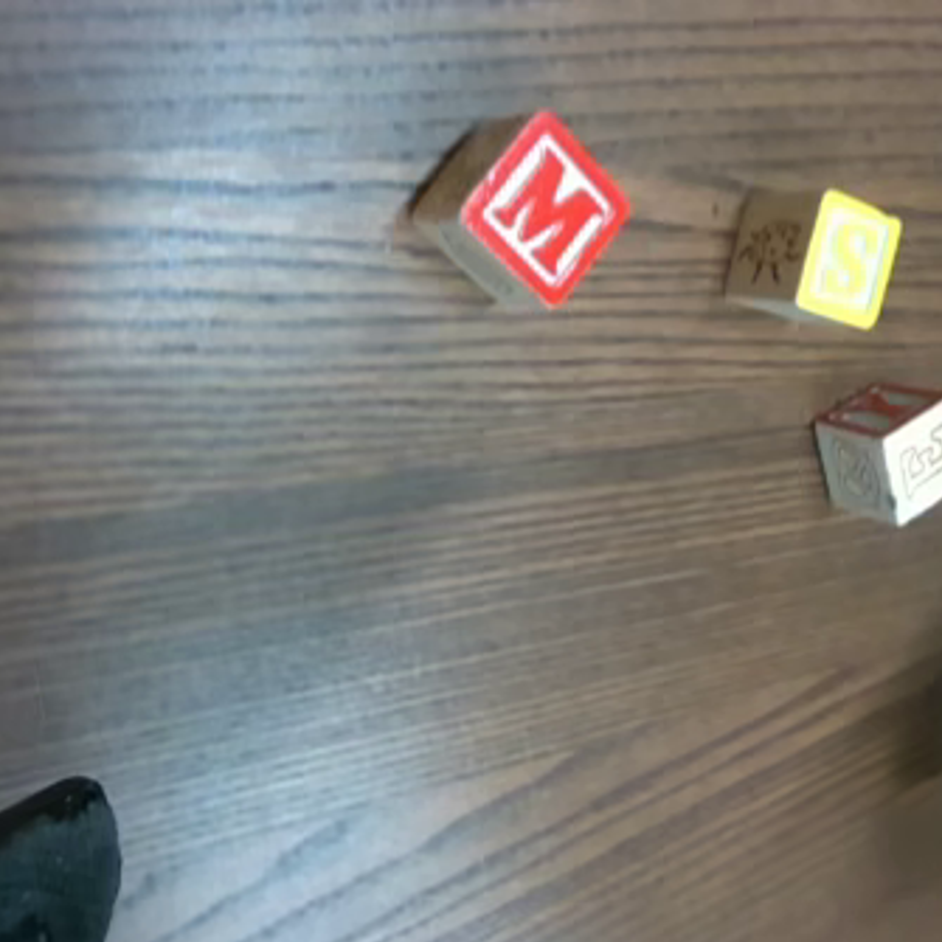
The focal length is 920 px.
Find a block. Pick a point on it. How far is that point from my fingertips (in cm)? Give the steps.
Where the fingertips would meet: at (568, 832), depth ≈ 9.5 cm
Block: at (814, 257), depth ≈ 23.0 cm
Forward = object depth − fingertip depth = 23.0 − 9.5 = 13.5 cm
Right of the fingertips ≈ 6.1 cm
Down from the fingertips ≈ -9.7 cm
Straight-line distance = √(forward² + right² + down²) = √(13.5² + 6.1² + (-9.7)²) = 17.7 cm
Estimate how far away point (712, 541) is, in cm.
27.8
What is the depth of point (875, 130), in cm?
26.7
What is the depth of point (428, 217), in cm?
20.0
